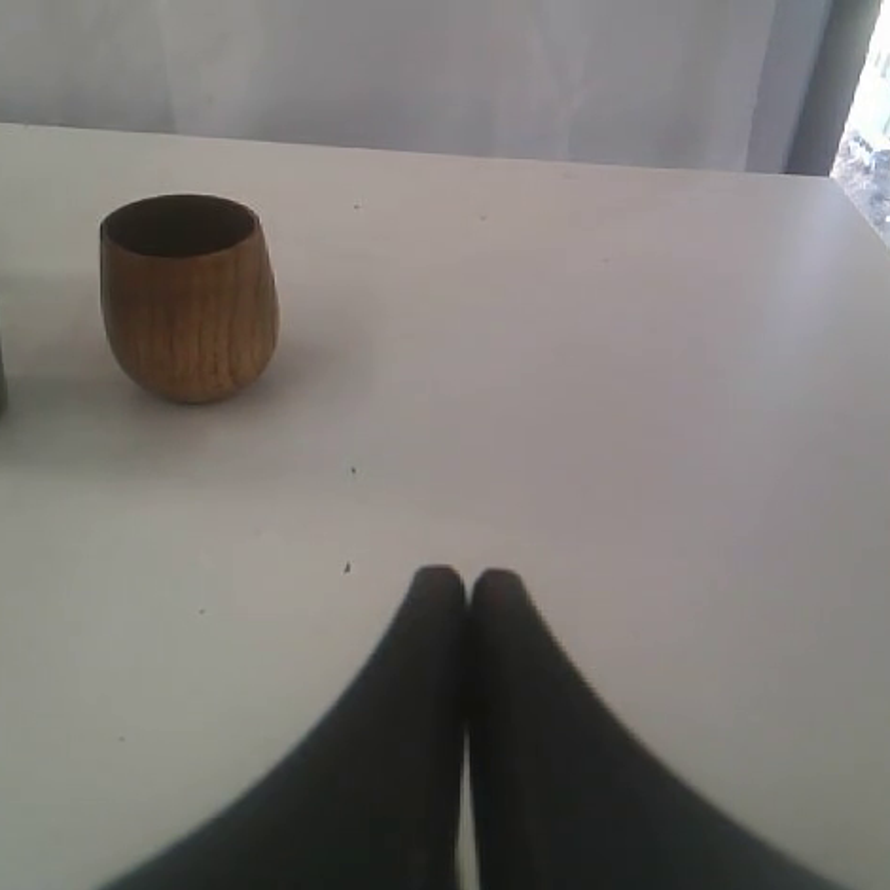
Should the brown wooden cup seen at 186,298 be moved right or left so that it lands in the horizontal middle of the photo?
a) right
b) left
a)
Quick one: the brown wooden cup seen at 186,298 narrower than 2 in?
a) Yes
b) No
b)
